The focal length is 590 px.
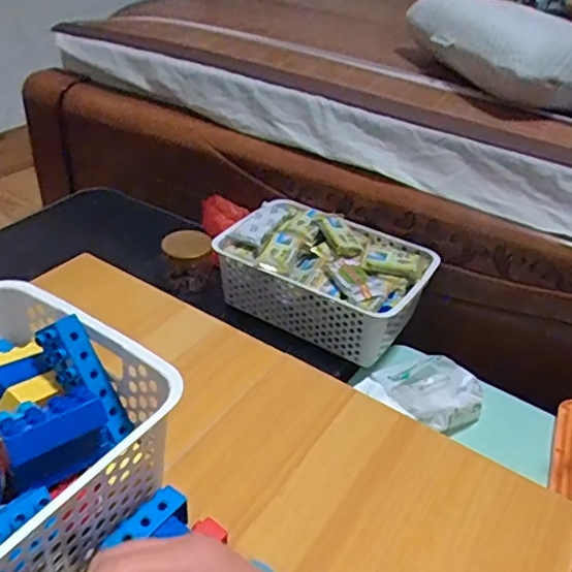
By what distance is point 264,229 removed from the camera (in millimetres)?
925

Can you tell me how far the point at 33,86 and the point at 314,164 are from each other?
2.177 ft

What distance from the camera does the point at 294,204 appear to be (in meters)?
1.038

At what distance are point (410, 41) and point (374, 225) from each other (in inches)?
16.02

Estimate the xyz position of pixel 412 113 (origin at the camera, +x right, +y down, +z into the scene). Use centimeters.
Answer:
(21.1, -28.9, 97.9)

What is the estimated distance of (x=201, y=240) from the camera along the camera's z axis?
92.1cm

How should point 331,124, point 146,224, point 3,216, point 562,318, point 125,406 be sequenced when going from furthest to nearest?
point 3,216, point 146,224, point 331,124, point 562,318, point 125,406

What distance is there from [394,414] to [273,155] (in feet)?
2.098

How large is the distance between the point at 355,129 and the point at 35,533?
0.820m

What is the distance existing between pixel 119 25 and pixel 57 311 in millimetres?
978

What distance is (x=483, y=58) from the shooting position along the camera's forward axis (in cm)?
97.2

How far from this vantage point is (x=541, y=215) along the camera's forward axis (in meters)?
0.897

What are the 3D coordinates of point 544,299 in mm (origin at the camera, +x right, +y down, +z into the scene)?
(405, 22, 919)

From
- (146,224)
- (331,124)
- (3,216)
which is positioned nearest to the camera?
(331,124)

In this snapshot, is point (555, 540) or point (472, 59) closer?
point (555, 540)

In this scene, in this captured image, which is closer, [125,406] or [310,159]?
[125,406]

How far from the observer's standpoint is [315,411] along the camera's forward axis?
54.1cm

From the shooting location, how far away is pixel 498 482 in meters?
0.496

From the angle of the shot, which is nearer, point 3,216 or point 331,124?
point 331,124

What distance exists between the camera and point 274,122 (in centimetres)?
104.3

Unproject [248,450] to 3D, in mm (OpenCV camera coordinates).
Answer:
(-33, 144, 511)

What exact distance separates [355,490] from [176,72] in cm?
91.0

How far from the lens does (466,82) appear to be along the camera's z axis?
1039mm
